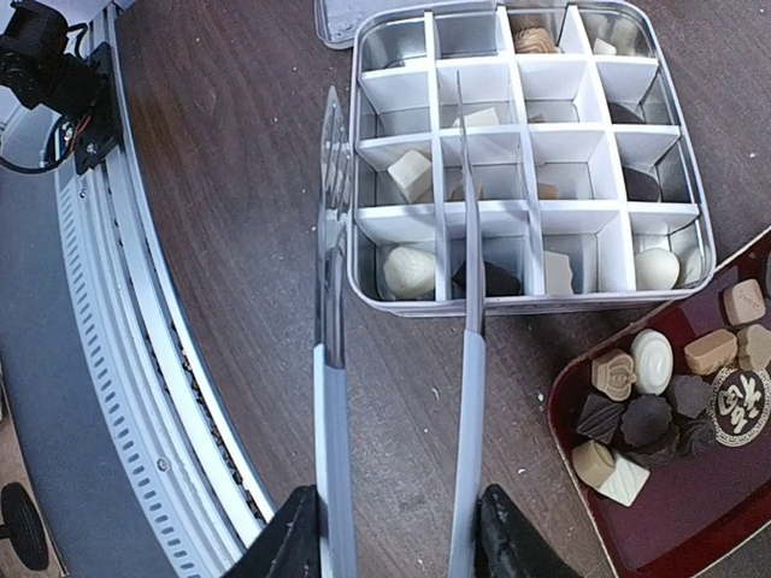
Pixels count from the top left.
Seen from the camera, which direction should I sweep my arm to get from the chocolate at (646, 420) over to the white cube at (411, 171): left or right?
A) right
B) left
B
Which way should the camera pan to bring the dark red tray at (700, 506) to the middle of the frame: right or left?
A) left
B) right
B
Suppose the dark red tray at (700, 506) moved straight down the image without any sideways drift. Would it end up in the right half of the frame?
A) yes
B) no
A
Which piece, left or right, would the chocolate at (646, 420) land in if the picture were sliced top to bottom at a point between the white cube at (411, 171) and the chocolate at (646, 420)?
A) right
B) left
A
